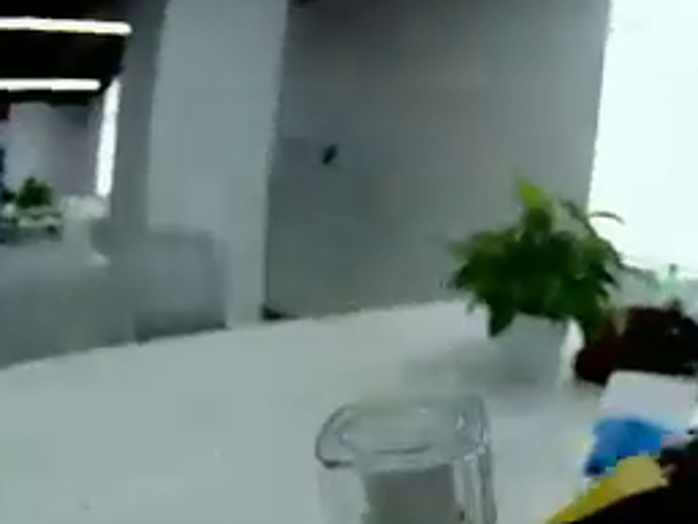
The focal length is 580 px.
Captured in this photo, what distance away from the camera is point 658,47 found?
6.824 feet

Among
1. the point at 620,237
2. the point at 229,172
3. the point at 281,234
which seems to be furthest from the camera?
the point at 281,234

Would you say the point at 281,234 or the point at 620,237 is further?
the point at 281,234

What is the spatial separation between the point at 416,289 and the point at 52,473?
2503 millimetres

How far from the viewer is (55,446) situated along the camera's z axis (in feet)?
2.224

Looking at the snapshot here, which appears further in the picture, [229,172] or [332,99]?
[332,99]

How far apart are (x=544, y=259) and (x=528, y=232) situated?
0.067 m

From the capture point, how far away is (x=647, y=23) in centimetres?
210.3

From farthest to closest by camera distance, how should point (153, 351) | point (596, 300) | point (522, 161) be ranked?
1. point (522, 161)
2. point (153, 351)
3. point (596, 300)

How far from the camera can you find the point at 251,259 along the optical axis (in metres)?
3.100

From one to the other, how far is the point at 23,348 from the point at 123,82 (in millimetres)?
2078

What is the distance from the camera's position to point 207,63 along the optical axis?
8.777 ft

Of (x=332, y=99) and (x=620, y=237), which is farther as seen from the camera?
(x=332, y=99)

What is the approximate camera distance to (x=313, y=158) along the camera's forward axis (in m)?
3.473

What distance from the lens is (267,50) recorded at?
2858mm

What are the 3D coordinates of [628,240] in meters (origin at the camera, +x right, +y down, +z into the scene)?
(1.160, -0.123, 2.218)

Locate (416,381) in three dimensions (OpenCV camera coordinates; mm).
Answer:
(122, 215, 1019)

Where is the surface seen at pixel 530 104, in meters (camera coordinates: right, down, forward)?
(0.813, -0.750, 2.508)

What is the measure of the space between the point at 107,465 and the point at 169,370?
1.209 feet

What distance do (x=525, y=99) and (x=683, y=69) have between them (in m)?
0.753

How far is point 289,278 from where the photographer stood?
3.681 m

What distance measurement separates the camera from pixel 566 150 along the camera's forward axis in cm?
239.2

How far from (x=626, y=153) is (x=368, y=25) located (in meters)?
1.716
